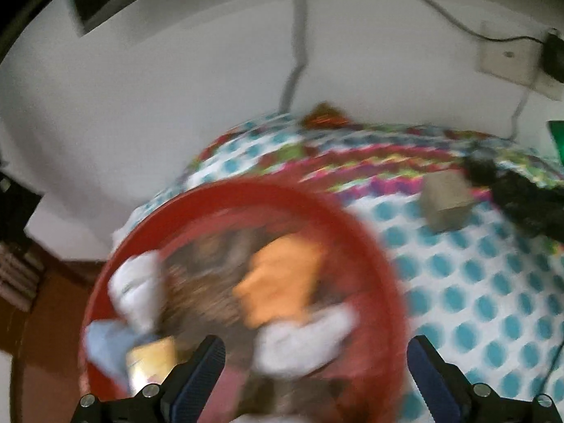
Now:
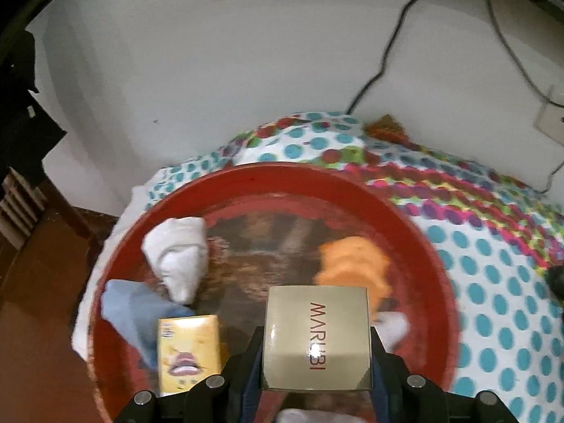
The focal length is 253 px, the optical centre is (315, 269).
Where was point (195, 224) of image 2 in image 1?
[146, 259]
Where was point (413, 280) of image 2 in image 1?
[361, 266]
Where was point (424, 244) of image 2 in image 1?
[355, 228]
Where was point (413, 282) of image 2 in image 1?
[361, 268]
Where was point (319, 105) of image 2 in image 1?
[255, 112]
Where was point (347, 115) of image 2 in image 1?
[283, 114]
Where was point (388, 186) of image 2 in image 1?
[330, 174]
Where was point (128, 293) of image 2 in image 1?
[104, 332]
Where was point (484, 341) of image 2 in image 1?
[457, 317]
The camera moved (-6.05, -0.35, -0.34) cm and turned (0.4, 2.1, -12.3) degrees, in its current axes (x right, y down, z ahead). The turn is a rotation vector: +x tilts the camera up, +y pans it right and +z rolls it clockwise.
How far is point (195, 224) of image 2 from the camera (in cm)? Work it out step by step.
In image 1: (146, 259)
Lens distortion: too large to triangulate
Depth ≈ 21.7 cm
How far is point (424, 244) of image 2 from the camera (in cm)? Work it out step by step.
In image 1: (355, 228)
Lens distortion: too large to triangulate
Depth ≈ 20.6 cm
